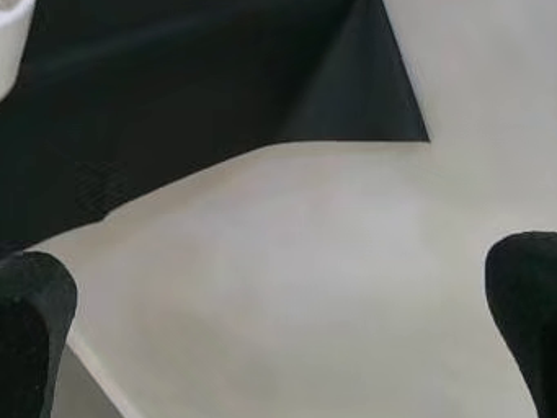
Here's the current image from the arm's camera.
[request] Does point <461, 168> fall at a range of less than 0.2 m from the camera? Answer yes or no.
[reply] no
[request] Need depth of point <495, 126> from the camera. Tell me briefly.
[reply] Looks like 0.395 m.
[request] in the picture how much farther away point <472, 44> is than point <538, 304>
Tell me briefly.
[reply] Something like 0.296 m.
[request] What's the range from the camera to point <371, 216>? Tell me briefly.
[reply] It's about 0.473 m away.
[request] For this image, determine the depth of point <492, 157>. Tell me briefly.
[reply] Its depth is about 0.402 m.
